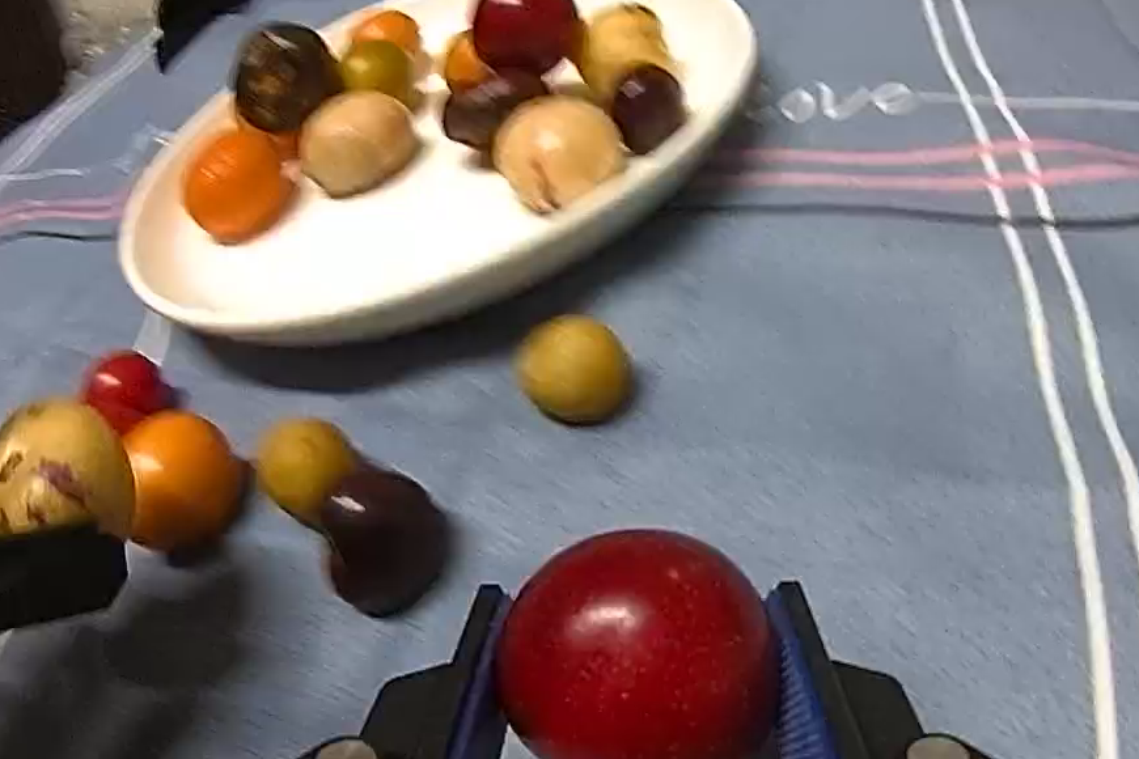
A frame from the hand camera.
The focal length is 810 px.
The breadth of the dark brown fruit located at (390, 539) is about 3.0 centimeters.
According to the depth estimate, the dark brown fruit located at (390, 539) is 16.4 centimeters from the camera.
